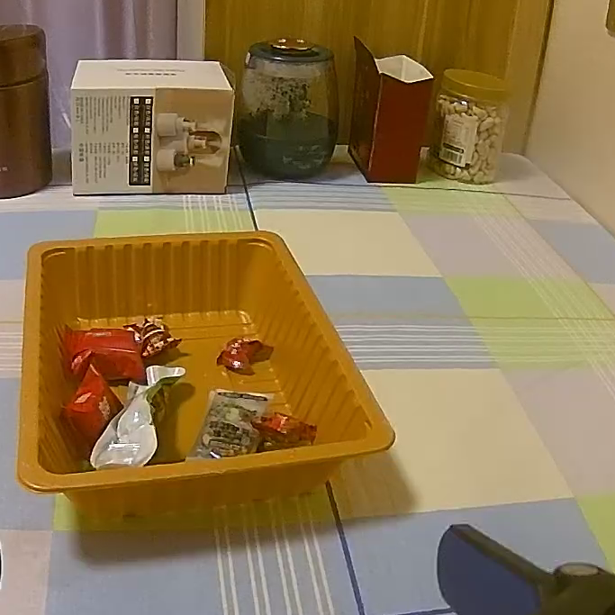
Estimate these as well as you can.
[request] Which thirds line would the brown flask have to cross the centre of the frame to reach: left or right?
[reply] right
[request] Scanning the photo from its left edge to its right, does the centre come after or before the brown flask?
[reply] after
